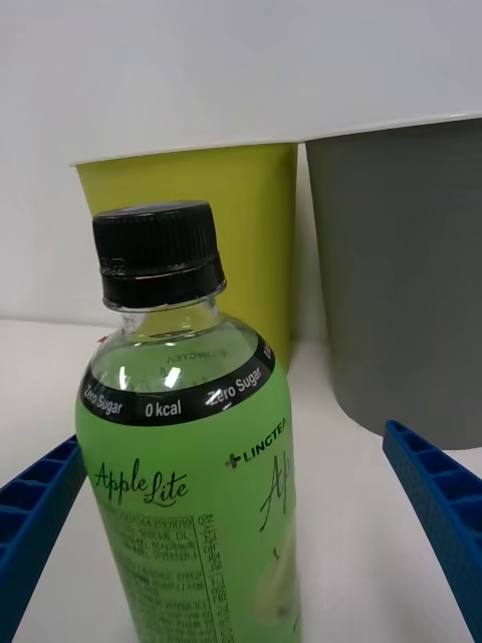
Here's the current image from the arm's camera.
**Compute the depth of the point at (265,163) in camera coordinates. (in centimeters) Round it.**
29 centimeters

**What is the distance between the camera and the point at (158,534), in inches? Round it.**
4 inches

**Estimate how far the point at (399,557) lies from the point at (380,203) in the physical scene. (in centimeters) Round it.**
21 centimeters

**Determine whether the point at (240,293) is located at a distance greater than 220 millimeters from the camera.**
yes

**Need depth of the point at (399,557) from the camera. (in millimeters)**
222 millimeters

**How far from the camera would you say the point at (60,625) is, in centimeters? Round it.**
21 centimeters

